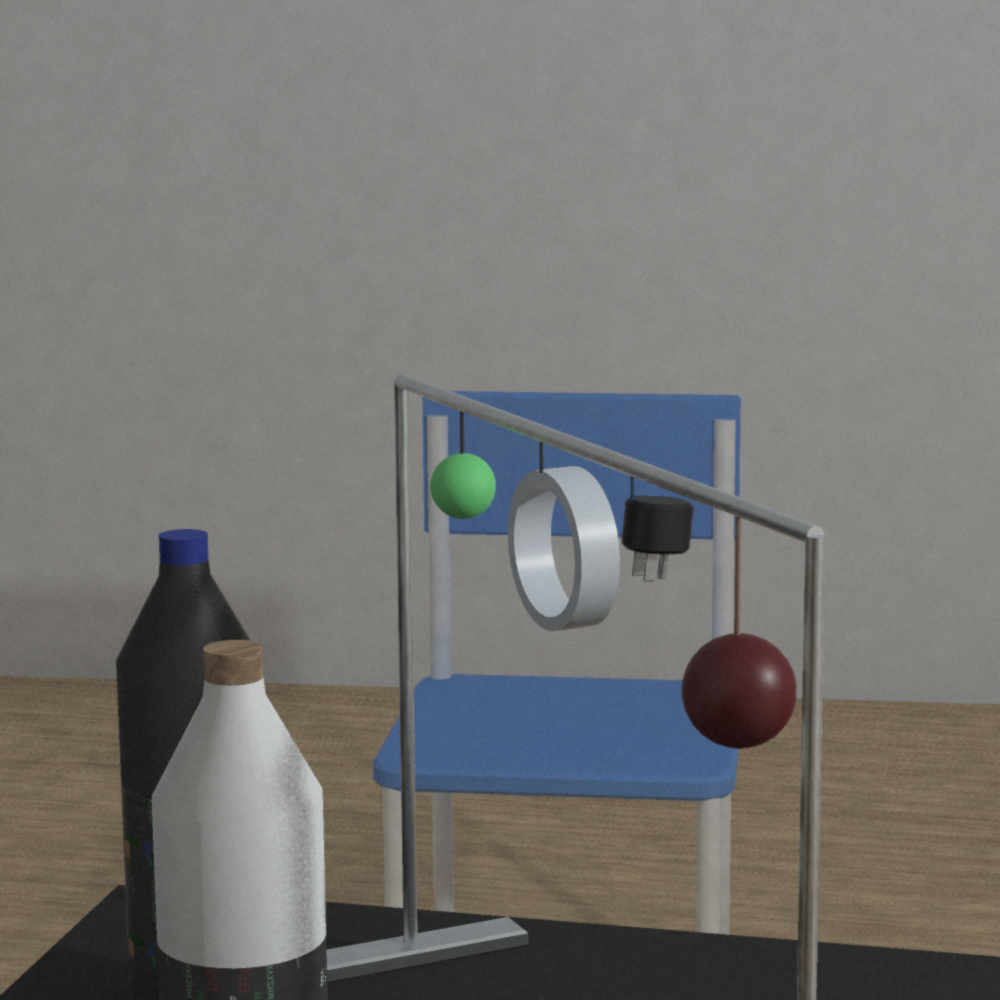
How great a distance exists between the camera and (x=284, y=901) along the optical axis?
126.3 centimetres

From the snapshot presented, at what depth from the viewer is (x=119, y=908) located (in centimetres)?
176.4

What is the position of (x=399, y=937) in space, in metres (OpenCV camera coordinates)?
(-0.068, 0.294, 1.675)

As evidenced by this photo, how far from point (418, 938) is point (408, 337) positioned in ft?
10.492

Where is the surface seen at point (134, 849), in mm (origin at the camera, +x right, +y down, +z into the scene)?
(-226, 216, 1539)

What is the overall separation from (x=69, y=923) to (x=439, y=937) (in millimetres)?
2185

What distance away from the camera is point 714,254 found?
4.703 meters

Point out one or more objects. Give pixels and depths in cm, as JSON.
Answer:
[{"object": "ball", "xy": [739, 690], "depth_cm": 120.0}, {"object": "plug", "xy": [656, 532], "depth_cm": 130.3}]

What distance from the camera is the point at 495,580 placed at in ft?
16.044

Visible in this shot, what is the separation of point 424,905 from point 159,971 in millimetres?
2540

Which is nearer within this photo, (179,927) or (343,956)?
(179,927)

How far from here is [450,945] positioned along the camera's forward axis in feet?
5.458

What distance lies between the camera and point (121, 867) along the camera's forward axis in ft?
13.050

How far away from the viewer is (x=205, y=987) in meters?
1.266

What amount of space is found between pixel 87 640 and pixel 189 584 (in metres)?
3.573

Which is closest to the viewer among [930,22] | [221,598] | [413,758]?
[221,598]

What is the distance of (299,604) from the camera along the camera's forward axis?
4952mm

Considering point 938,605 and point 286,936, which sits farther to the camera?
point 938,605
